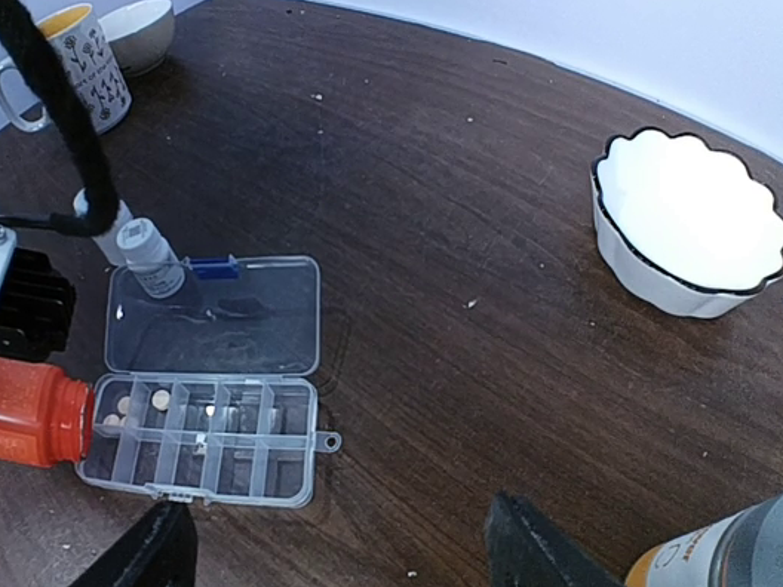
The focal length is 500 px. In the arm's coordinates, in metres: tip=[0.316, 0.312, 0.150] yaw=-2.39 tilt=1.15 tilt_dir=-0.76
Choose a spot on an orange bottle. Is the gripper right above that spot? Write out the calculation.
Orange bottle: at (3, 409)
Where the gripper would land: (382, 582)
Error right in the picture ≈ -0.163 m
Error up in the picture ≈ 0.055 m
Picture right, in the arm's axes = (cos(yaw), sin(yaw)) = (cos(-2.39), sin(-2.39)) = (-0.731, -0.683)
Picture up, in the arm's axes = (-sin(yaw), cos(yaw)) = (0.683, -0.731)
Move = error right × picture right + error up × picture up = -0.163 × (-0.731, -0.683) + 0.055 × (0.683, -0.731) = (0.157, 0.071) m
Goal = tip + move = (0.316, 0.312) + (0.157, 0.071) = (0.473, 0.383) m
Distance to move = √(0.157² + 0.071²) = 0.172 m
Lined up (within 0.02 m)? 0.172 ≥ 0.02, so no
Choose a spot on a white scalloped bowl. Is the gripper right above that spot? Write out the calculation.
White scalloped bowl: at (691, 233)
Where the gripper would land: (382, 582)
Error right in the picture ≈ 0.224 m
Error up in the picture ≈ 0.175 m
Picture right, in the arm's axes = (cos(yaw), sin(yaw)) = (cos(-2.39), sin(-2.39)) = (-0.731, -0.683)
Picture up, in the arm's axes = (-sin(yaw), cos(yaw)) = (0.683, -0.731)
Move = error right × picture right + error up × picture up = 0.224 × (-0.731, -0.683) + 0.175 × (0.683, -0.731) = (-0.044, -0.281) m
Goal = tip + move = (0.316, 0.312) + (-0.044, -0.281) = (0.272, 0.031) m
Distance to move = √((-0.044)² + (-0.281)²) = 0.284 m
Lined up (within 0.02 m)? 0.284 ≥ 0.02, so no
